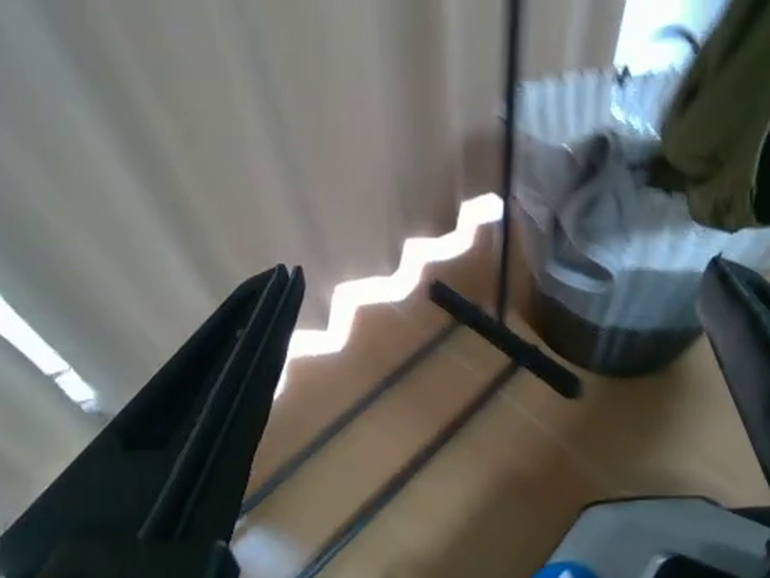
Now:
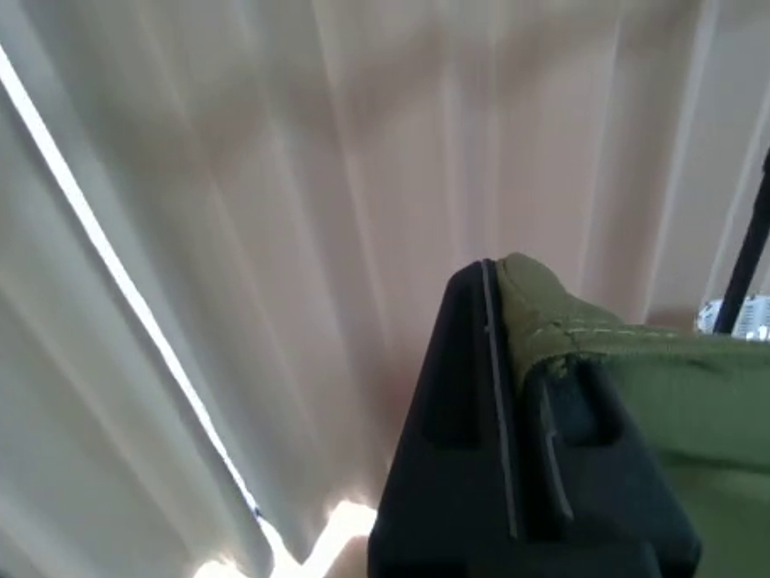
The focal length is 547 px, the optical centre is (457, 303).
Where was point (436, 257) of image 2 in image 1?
[210, 68]
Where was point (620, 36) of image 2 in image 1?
out of view
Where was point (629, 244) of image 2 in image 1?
[418, 49]
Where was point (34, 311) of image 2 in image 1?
out of view
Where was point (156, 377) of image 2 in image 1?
out of view
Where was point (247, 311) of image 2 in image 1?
out of view
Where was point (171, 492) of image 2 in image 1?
out of view
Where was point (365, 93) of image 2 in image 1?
out of view
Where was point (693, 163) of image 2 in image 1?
out of view
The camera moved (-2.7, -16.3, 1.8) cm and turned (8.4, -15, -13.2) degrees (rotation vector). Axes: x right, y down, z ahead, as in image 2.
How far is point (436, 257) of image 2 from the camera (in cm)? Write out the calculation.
In image 1: (210, 68)
Lens distortion: small
Corrected for the turn = (210, 68) rotated by (-8.4, 15, 13.2) degrees = (418, 141)
Disparity in y = 141 - 257 = -116 px
Pixels from centre = 141 - 303 = -162 px
Depth = (focal length · move down - pixels from centre · move ahead) / disparity = (547 · (-16.3) - (-162) · 1.8) / (-116) = (-8916.1 - (-291.6)) / (-116) = -8624.5 / (-116) = 74.3 cm
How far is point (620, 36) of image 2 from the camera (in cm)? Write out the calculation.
In image 1: out of view, so can't triangulate
Estimated depth ≈ 66.6 cm
